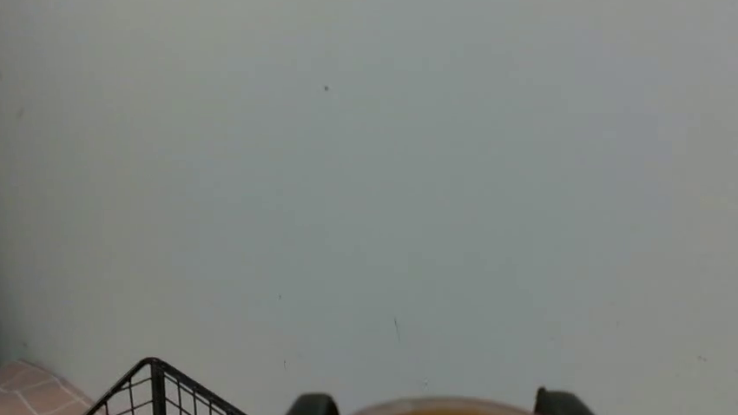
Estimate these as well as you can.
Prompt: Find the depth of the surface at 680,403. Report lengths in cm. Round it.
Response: 33 centimetres

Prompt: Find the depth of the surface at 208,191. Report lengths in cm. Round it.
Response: 55 centimetres

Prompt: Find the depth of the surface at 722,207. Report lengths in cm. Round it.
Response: 31 centimetres

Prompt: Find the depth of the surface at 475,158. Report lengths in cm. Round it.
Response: 38 centimetres

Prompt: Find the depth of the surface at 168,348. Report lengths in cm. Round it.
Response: 65 centimetres

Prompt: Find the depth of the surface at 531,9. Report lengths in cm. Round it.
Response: 35 centimetres

